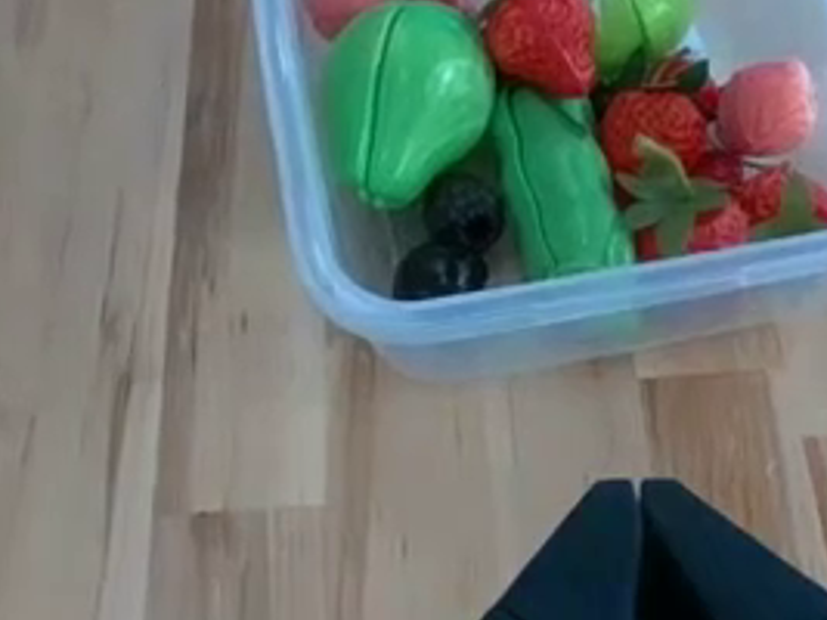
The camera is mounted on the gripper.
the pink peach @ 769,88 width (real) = 1.1 in
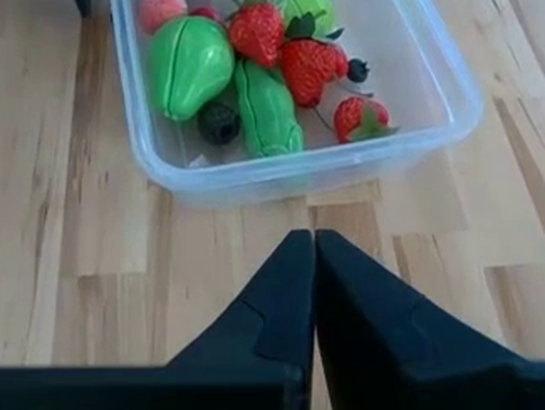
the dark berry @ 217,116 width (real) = 1.0 in
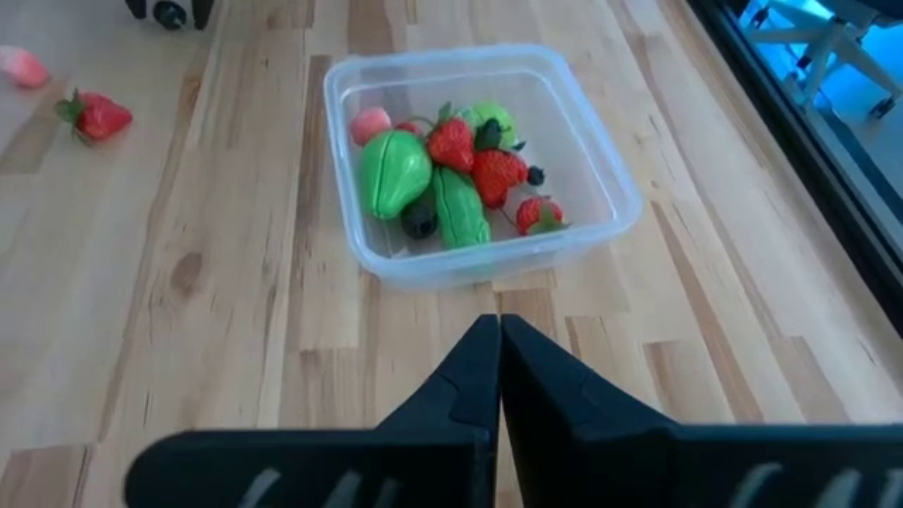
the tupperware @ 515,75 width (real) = 6.8 in
